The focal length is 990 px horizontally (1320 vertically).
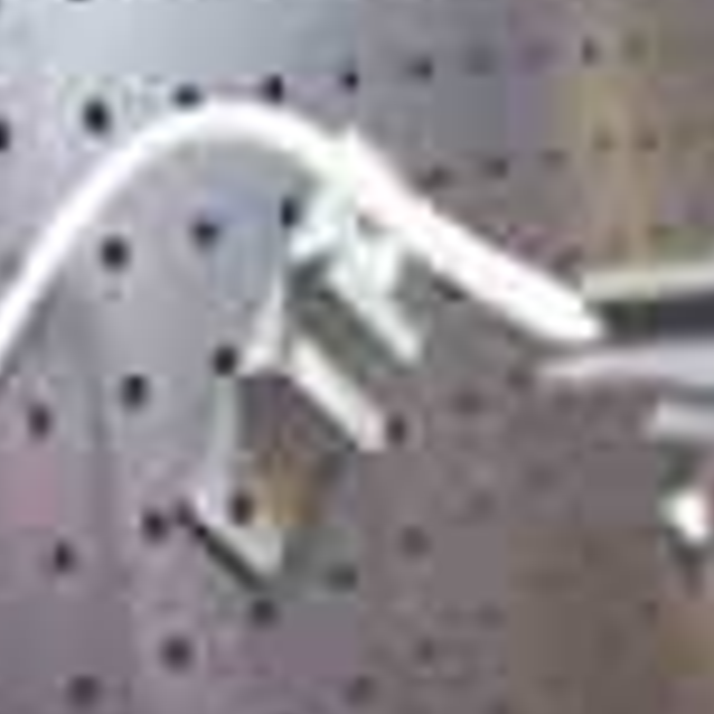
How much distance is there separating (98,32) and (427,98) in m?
0.10

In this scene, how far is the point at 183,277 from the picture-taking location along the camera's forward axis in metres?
0.24

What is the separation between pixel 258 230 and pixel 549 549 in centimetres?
12.4

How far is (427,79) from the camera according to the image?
281 millimetres

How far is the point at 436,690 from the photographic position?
28.0 centimetres

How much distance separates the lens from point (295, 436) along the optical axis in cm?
24.8

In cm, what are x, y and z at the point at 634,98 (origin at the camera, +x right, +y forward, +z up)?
(9.7, 33.3, 6.8)

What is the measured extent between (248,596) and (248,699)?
0.80 inches

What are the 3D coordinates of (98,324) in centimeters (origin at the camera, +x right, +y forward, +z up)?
(-6.0, 22.5, 0.6)

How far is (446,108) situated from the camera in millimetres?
285

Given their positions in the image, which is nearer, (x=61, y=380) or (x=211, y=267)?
(x=61, y=380)

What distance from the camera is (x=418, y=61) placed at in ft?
0.93

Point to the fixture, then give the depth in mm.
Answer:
(314,389), 225 mm

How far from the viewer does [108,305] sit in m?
0.23

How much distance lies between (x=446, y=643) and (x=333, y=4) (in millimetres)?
140

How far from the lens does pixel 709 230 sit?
0.36 m

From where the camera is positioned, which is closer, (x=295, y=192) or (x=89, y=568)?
(x=89, y=568)

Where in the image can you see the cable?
(51,230)

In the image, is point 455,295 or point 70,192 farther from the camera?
point 455,295
